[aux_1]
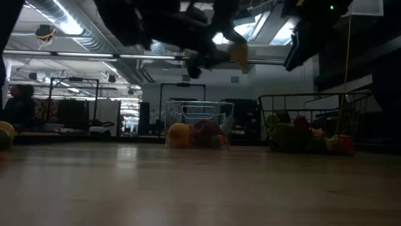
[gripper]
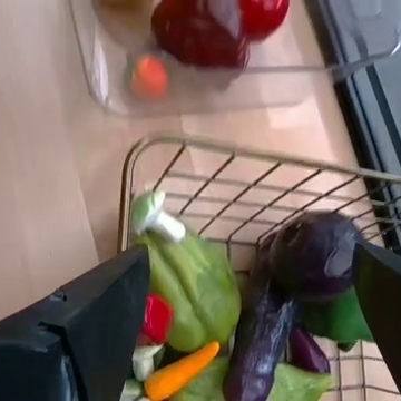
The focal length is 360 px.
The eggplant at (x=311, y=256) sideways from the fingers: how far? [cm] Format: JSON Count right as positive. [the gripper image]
{"right_cm": 5.3}
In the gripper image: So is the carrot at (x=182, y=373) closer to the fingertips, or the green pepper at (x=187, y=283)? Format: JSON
{"estimate": "green pepper"}
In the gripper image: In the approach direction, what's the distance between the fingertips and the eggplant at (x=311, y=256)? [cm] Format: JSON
{"estimate_cm": 11.4}
